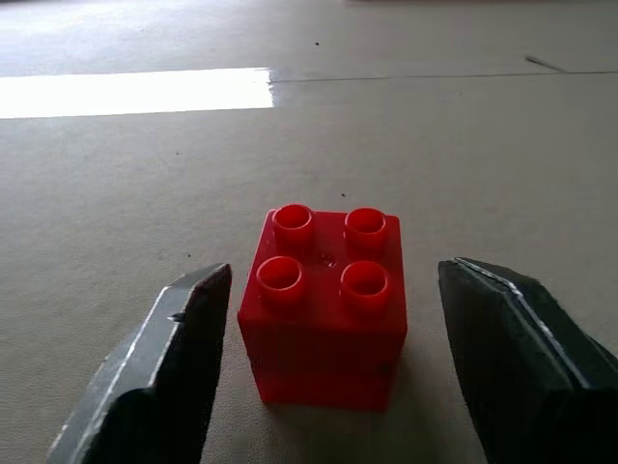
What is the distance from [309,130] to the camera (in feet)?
0.62

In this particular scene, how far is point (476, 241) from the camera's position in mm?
133

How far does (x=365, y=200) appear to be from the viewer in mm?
151

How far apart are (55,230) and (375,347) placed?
0.13m

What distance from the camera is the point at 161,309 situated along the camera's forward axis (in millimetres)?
73

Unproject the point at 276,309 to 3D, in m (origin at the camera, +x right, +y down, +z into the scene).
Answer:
(-0.005, 0.016, 0.077)

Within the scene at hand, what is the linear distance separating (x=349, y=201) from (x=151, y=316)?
96 millimetres

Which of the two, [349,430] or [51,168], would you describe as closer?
[349,430]

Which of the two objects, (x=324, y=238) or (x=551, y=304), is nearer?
(x=551, y=304)

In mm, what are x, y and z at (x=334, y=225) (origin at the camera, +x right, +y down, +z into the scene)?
(8, -2, 95)

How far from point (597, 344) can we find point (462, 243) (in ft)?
0.24

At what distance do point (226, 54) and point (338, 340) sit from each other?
24.6 centimetres

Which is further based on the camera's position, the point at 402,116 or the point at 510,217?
the point at 402,116

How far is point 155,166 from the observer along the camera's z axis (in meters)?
0.17

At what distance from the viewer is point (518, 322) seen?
66 mm

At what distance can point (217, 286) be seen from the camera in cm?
9.1

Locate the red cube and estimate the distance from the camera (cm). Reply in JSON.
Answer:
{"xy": [325, 304], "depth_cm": 7.9}

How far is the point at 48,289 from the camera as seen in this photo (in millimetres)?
123
